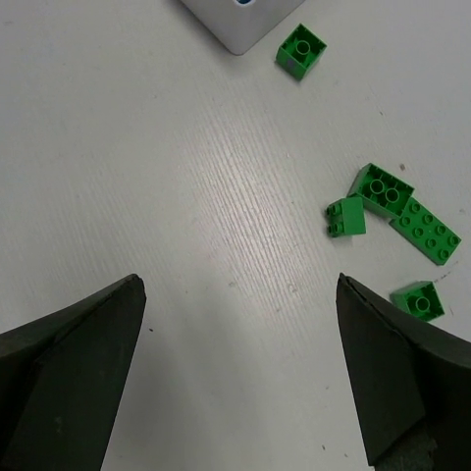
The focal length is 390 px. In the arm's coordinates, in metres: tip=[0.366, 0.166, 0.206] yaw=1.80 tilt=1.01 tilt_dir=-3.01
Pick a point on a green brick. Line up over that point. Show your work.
Green brick: pixel (418, 226)
Spot straight below the gripper: (215, 284)
Offset right in the picture ≈ 0.185 m
Offset up in the picture ≈ 0.055 m
Picture right, in the arm's axes = (cos(yaw), sin(yaw)) = (cos(1.80), sin(1.80)) = (-0.227, 0.974)
Picture up, in the arm's axes = (-sin(yaw), cos(yaw)) = (-0.974, -0.227)
Move = offset right × picture right + offset up × picture up = 0.185 × (-0.227, 0.974) + 0.055 × (-0.974, -0.227) = (-0.096, 0.168) m
Target = tip + move = (0.366, 0.166) + (-0.096, 0.168) = (0.270, 0.334) m
Length of the move = √((-0.096)² + 0.168²) = 0.193 m
Lined up before the move (within 0.02 m)? 0.193 ≥ 0.02, so no
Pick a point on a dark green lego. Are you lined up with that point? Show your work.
Dark green lego: pixel (386, 193)
Spot straight below the gripper: (215, 284)
Offset right in the picture ≈ 0.148 m
Offset up in the picture ≈ 0.081 m
Picture right, in the arm's axes = (cos(yaw), sin(yaw)) = (cos(1.80), sin(1.80)) = (-0.227, 0.974)
Picture up, in the arm's axes = (-sin(yaw), cos(yaw)) = (-0.974, -0.227)
Move = offset right × picture right + offset up × picture up = 0.148 × (-0.227, 0.974) + 0.081 × (-0.974, -0.227) = (-0.112, 0.126) m
Target = tip + move = (0.366, 0.166) + (-0.112, 0.126) = (0.254, 0.292) m
Length of the move = √((-0.112)² + 0.126²) = 0.169 m
Lined up (within 0.02 m)? 0.169 ≥ 0.02, so no
